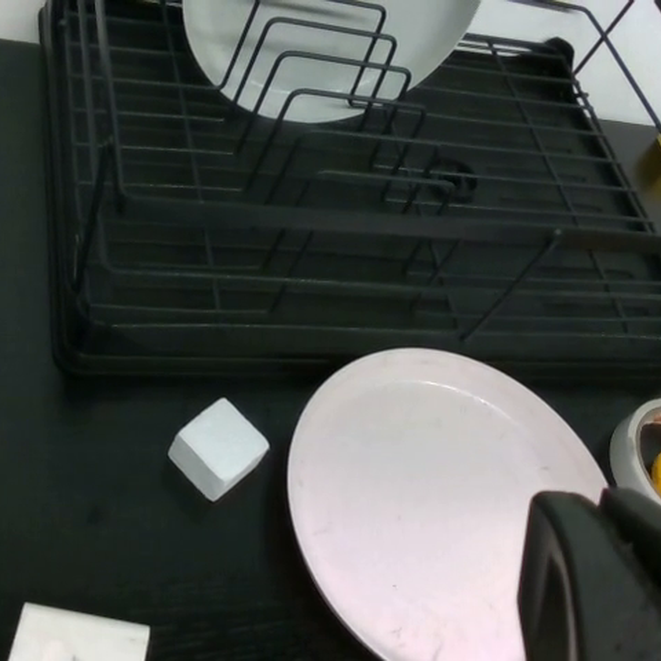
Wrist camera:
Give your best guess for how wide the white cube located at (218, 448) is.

approximately 0.042 meters

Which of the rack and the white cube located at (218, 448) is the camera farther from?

the rack

